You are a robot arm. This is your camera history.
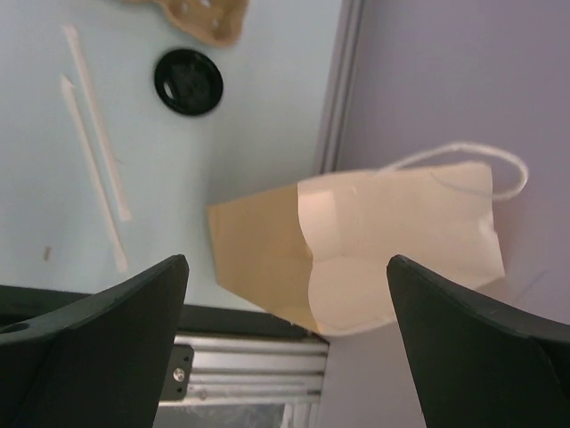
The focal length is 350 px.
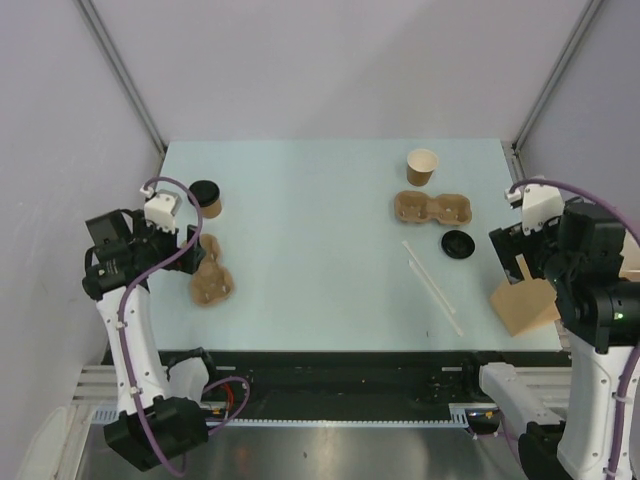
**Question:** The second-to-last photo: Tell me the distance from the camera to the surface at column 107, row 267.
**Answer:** 42.1 cm

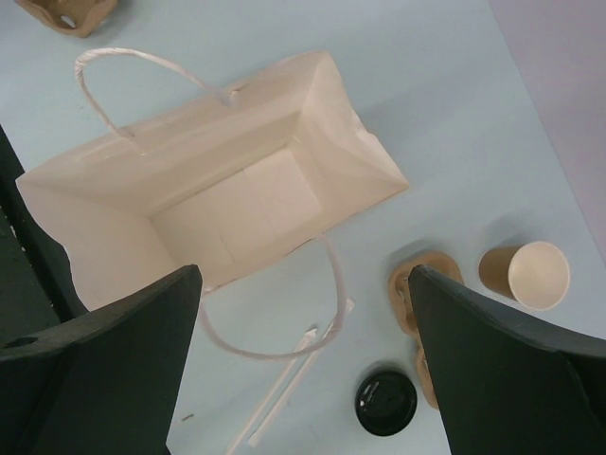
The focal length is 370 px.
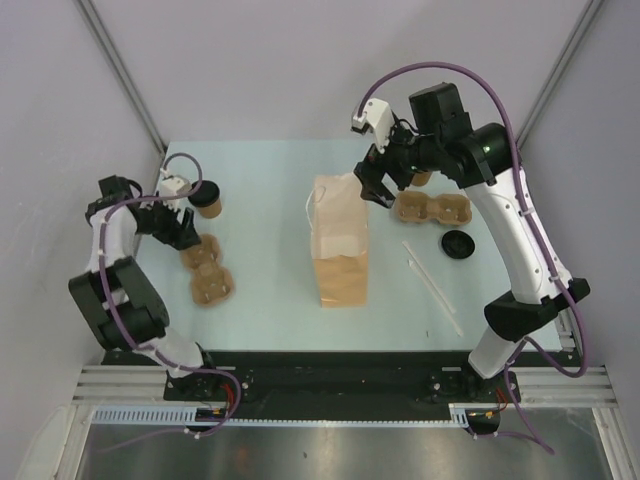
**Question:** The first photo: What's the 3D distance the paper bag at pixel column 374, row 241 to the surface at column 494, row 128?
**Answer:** 22.2 cm

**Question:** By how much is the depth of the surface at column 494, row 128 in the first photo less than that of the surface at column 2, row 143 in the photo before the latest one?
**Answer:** 8.6 cm

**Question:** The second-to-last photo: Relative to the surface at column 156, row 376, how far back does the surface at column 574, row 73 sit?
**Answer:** 45.4 cm

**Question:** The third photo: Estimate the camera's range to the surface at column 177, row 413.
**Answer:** 48.4 cm

